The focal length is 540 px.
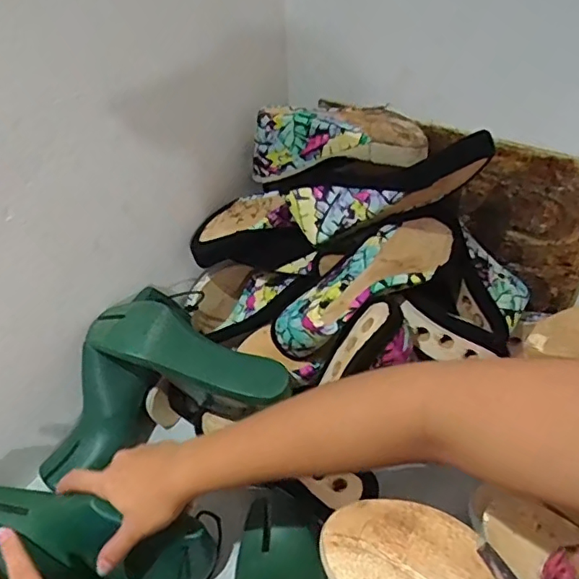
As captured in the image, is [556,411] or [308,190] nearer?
[556,411]

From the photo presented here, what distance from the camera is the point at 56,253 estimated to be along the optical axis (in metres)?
0.54

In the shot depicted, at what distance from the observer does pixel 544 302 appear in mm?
700

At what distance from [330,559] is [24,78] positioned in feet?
1.43

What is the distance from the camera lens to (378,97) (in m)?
0.69

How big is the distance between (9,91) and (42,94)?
0.03m

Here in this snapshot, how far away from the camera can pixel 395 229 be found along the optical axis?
57.5 cm

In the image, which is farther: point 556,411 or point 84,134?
point 84,134

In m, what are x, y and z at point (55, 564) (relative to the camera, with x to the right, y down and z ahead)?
(-0.216, 0.255, 0.500)

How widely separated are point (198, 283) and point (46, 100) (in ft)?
0.99

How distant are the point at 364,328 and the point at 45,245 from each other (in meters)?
0.32

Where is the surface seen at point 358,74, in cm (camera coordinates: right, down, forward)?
(8.7, -27.0, 68.1)

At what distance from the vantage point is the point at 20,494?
55.4 centimetres

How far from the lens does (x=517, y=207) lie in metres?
0.64

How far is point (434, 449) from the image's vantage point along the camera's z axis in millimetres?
328

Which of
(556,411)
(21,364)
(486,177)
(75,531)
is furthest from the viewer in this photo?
(486,177)

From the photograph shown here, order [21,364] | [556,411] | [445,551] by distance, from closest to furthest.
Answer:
[556,411] < [445,551] < [21,364]

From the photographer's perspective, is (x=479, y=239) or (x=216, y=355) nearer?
(x=216, y=355)

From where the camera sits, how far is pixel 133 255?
62.4 centimetres

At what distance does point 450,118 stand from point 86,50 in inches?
15.36

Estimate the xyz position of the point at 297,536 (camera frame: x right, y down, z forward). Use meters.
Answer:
(0.008, 0.230, 0.504)

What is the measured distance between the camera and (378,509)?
1.120 ft

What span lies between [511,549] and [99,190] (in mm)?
484
